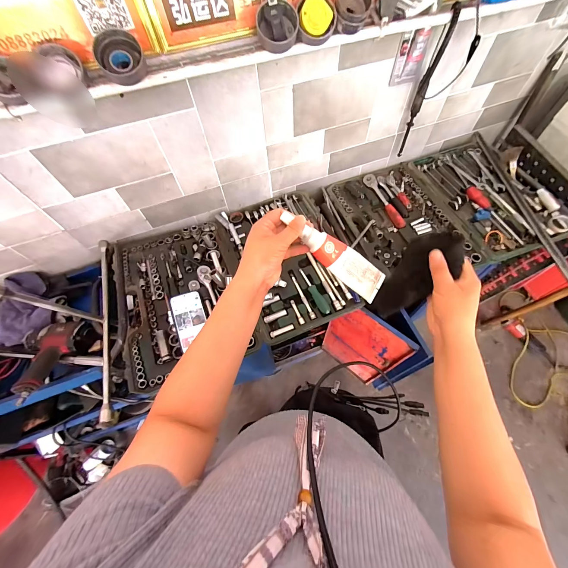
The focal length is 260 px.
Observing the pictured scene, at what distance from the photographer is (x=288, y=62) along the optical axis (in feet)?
1.928

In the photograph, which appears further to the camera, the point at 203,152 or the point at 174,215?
the point at 174,215

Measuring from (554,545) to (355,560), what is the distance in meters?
1.523

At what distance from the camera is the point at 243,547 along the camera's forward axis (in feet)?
0.612

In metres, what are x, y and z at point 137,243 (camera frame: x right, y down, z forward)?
(-0.451, -0.124, 0.801)

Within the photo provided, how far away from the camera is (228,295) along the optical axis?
1.124ft

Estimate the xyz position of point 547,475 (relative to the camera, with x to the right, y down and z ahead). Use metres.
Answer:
(1.103, 0.805, 1.091)

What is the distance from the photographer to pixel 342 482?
0.260m

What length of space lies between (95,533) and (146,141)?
0.682 metres

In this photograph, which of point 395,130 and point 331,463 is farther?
point 395,130

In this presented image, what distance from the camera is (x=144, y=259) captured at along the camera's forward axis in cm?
77.5

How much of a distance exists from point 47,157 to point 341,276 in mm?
674

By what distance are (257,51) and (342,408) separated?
74.8 cm

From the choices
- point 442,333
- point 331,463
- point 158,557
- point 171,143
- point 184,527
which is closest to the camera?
point 158,557

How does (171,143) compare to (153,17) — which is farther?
(171,143)

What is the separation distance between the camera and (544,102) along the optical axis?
3.365ft

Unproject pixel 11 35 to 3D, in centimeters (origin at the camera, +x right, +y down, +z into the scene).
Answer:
(-43.8, -40.0, 41.8)

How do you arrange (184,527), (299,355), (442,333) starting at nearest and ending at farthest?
(184,527) → (442,333) → (299,355)

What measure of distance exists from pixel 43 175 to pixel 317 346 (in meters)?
1.164

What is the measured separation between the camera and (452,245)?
14.25 inches

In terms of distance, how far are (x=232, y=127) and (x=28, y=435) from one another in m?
1.203

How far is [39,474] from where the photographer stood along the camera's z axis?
1192 millimetres

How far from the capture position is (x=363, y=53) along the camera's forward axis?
634 mm
